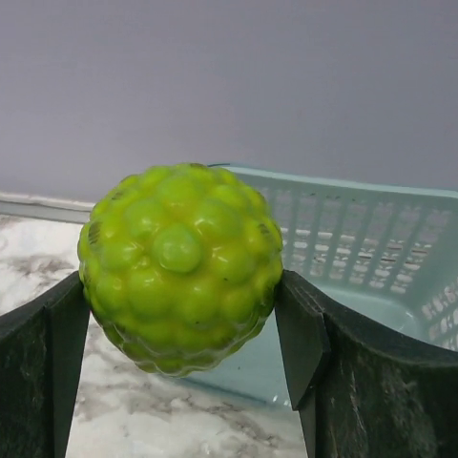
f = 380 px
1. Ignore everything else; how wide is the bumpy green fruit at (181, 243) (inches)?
I'd estimate 2.7 inches.
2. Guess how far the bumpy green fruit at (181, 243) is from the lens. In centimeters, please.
It's roughly 11.1 centimeters from the lens.
